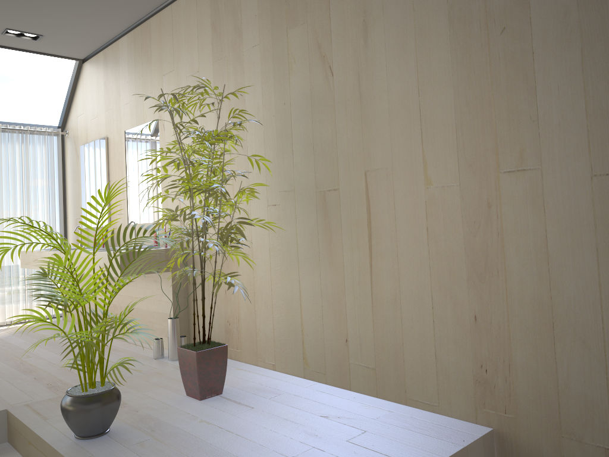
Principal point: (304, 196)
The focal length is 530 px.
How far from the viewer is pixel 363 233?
109 inches

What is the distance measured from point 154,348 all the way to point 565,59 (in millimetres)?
3140

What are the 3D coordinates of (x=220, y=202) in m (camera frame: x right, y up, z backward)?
(-0.46, -0.03, -2.85)

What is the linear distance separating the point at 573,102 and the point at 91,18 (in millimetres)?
3967

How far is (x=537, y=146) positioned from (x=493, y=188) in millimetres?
250

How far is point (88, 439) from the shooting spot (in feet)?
7.65

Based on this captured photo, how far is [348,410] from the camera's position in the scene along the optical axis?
2.54 metres

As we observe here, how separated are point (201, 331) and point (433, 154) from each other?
234 centimetres

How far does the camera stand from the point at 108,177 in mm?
5119

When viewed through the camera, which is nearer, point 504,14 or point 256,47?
point 504,14

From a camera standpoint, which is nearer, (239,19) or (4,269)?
(239,19)

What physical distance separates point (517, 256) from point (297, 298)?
1.39 metres

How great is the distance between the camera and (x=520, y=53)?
2.15m

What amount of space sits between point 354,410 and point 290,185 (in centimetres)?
131

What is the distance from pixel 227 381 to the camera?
313 cm

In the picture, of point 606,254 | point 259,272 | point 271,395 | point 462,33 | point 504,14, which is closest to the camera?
point 606,254

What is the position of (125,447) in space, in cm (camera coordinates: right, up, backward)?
(-76, -107, -224)

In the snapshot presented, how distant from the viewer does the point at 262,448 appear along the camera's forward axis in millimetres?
2155

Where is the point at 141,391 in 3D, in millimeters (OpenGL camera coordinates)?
(-932, -1112, -3004)

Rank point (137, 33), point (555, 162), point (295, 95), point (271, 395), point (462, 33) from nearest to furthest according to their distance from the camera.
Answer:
point (555, 162), point (462, 33), point (271, 395), point (295, 95), point (137, 33)

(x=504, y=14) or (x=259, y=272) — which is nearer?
(x=504, y=14)

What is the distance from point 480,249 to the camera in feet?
7.49

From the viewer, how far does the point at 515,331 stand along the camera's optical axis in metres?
2.17
